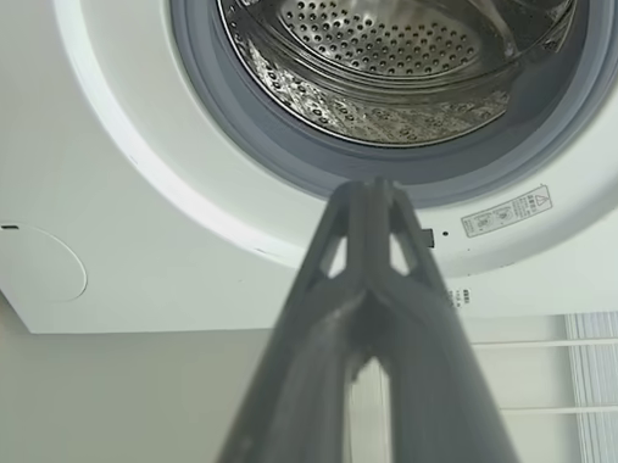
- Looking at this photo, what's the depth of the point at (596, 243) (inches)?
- 20.1 inches
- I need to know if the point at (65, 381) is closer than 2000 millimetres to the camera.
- yes
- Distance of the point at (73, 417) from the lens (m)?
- 0.844 metres
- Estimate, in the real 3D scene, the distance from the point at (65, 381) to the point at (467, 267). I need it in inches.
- 21.8 inches
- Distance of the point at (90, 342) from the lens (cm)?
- 87.8 centimetres
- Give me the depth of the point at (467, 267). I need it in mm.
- 564 millimetres
